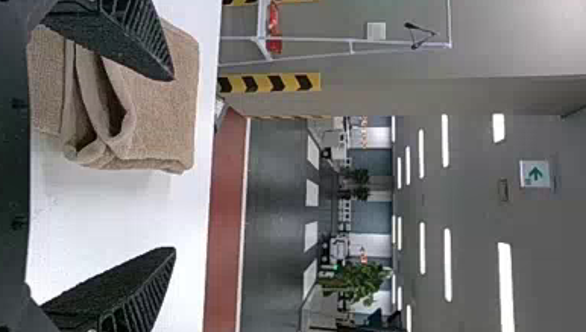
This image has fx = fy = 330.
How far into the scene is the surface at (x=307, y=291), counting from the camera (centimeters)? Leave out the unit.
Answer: 668
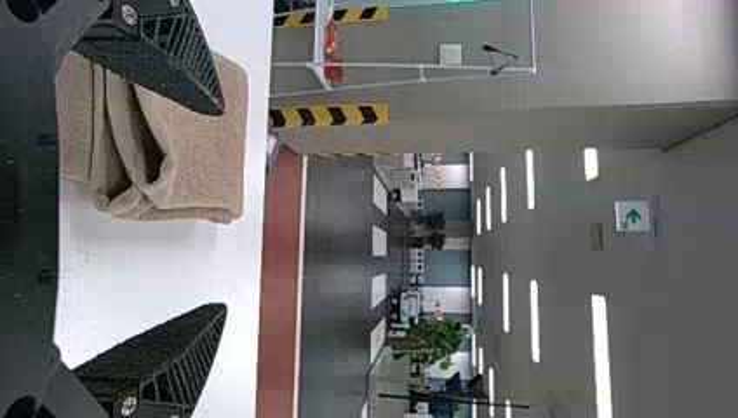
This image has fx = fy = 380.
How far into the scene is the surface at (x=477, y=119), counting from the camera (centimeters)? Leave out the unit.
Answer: 219
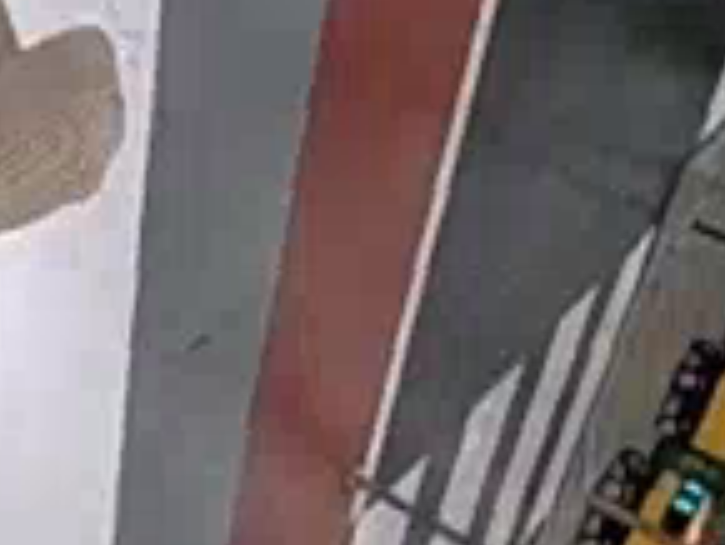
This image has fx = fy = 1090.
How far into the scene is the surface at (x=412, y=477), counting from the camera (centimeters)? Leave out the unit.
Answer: 436
